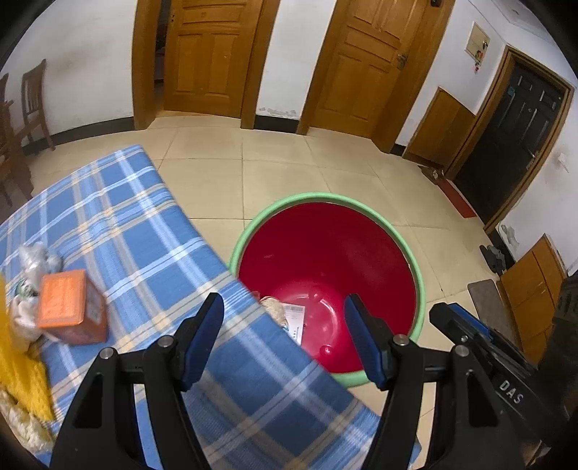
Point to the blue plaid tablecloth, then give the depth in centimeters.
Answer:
(145, 235), 18.9 centimeters

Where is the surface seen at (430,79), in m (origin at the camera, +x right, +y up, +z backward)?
(1.276, 1.414, -1.263)

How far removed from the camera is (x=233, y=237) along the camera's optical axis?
35.69 inches

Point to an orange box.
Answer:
(67,309)

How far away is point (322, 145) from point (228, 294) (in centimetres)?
170.4

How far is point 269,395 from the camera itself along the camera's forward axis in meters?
0.129

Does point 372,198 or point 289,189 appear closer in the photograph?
point 289,189

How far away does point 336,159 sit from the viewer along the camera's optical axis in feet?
5.050

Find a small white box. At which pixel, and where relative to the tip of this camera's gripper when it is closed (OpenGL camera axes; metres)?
(293, 320), offset (0.015, -0.129, -0.297)

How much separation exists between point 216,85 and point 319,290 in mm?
1816

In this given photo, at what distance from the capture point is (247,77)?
133.6 cm

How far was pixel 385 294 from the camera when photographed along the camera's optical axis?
30.7 cm

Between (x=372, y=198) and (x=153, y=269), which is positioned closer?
(x=153, y=269)

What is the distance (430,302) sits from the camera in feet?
2.956

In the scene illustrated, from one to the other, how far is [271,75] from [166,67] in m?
0.991

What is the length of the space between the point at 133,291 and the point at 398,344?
0.192m

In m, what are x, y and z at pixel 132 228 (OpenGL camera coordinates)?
(-0.159, 0.011, -0.190)

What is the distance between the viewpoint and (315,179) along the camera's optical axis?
4.272 ft

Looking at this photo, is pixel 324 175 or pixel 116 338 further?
pixel 324 175

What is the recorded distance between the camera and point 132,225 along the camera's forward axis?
19.3 centimetres

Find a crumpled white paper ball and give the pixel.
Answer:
(272, 308)
